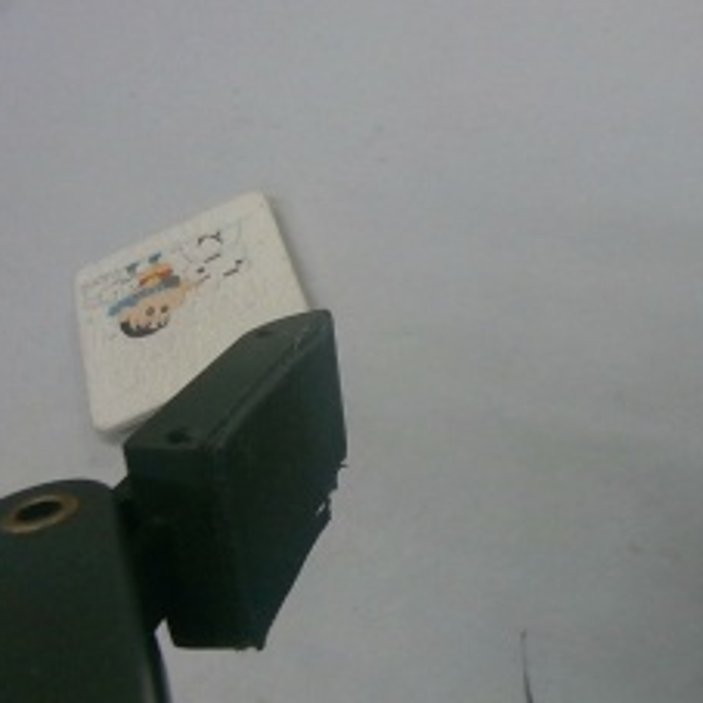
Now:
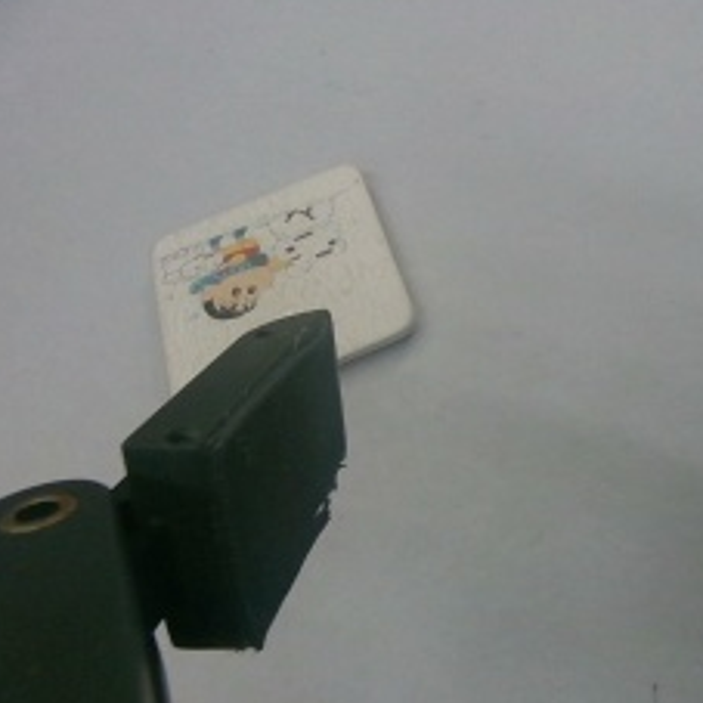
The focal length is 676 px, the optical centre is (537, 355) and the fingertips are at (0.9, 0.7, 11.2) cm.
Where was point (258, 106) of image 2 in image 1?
[174, 143]
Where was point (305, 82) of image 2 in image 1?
[218, 118]
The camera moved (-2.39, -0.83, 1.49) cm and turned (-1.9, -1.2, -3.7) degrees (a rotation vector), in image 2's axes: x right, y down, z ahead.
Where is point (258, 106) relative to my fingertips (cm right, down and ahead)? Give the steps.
In image 1: (174, 143)
Lens distortion: small
With the camera's turn undone = (174, 143) rotated by (1.9, 1.2, 3.7) degrees = (203, 98)
Shift in x = 203 - 258 = -55 px
Pixels from centre = 203 - 537 = -334 px
Depth = (focal length * move right - pixels from centre * move ahead) / shift = (676 * (-2.39) - (-334) * 1.49) / (-55) = (-1615.64 - (-497.66)) / (-55) = -1117.98 / (-55) = 20.3 cm
Right of the camera = (x - centre x) * depth / focal length = (258 - 537) * 20.3 / 676 = -8.4 cm
Down from the camera = (y - centre y) * depth / focal length = (106 - 355) * 20.3 / 676 = -7.5 cm
Offset = (right, down, depth) - fingertips = (-8.4, -7.5, 20.3) - (0.9, 0.7, 11.2) = (-9.3, -8.2, 9.1) cm
Between the fingers? no
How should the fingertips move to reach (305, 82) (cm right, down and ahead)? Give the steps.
In image 1: (218, 118)
Lens distortion: small
With the camera's turn undone = (218, 118) rotated by (1.9, 1.2, 3.7) degrees = (248, 75)
Shift in x = 248 - 305 = -57 px
Pixels from centre = 248 - 537 = -289 px
Depth = (focal length * move right - pixels from centre * move ahead) / shift = (676 * (-2.39) - (-289) * 1.49) / (-57) = (-1615.64 - (-430.61)) / (-57) = -1185.03 / (-57) = 20.8 cm
Right of the camera = (x - centre x) * depth / focal length = (305 - 537) * 20.8 / 676 = -7.1 cm
Down from the camera = (y - centre y) * depth / focal length = (82 - 355) * 20.8 / 676 = -8.4 cm
Offset = (right, down, depth) - fingertips = (-7.1, -8.4, 20.8) - (0.9, 0.7, 11.2) = (-8.0, -9.1, 9.6) cm
Between the fingers? no
